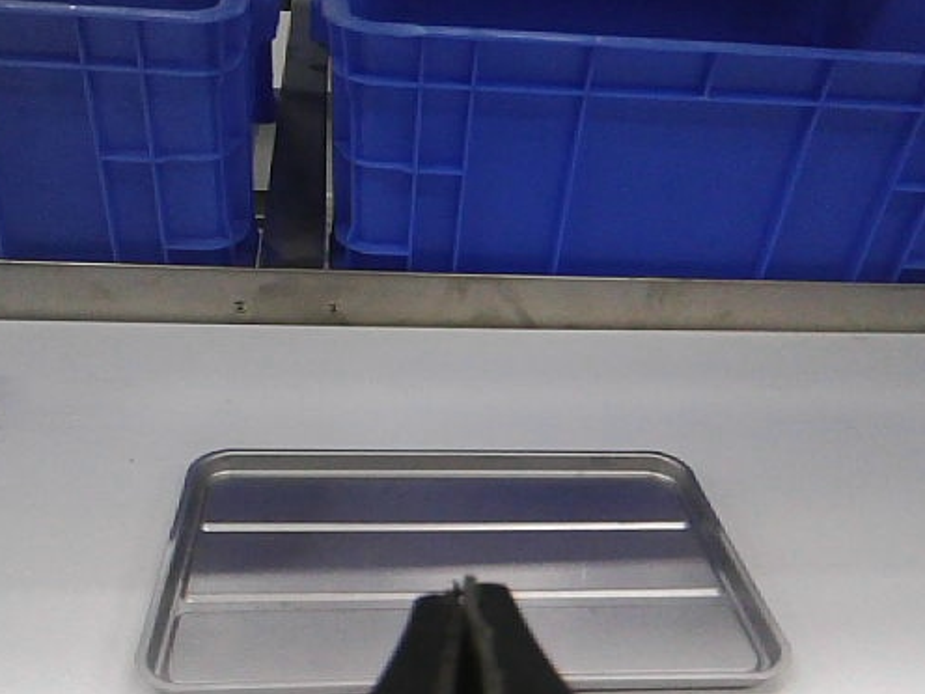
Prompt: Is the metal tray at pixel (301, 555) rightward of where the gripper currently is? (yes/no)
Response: no

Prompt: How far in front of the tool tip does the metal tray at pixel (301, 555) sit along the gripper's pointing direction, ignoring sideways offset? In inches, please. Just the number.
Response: 9.5

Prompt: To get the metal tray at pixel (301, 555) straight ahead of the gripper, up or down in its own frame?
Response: down

